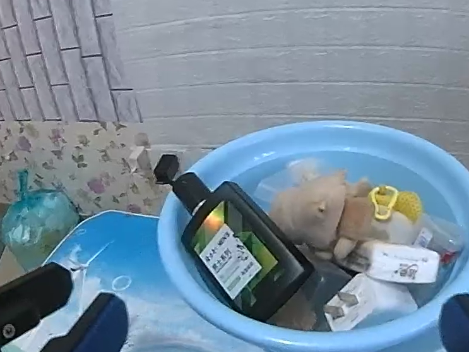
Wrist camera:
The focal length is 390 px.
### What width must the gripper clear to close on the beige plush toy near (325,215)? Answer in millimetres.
around 59 mm

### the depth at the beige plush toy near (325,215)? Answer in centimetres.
around 22.2 cm

